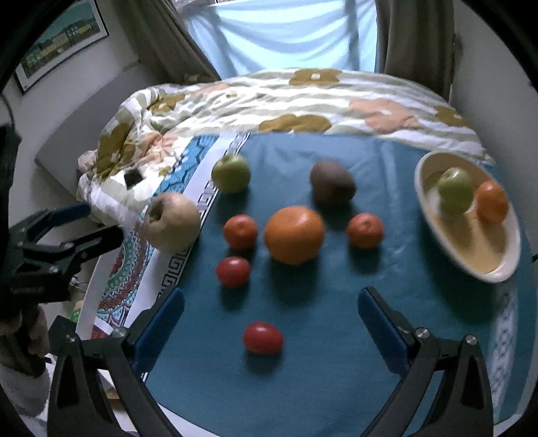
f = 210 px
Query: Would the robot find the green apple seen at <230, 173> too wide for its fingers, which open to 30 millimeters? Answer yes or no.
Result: yes
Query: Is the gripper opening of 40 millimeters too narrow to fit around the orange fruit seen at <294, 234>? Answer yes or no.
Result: yes
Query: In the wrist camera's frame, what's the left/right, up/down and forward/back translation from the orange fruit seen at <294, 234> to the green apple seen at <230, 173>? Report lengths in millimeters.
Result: left 67 millimeters, up 71 millimeters, forward 64 millimeters
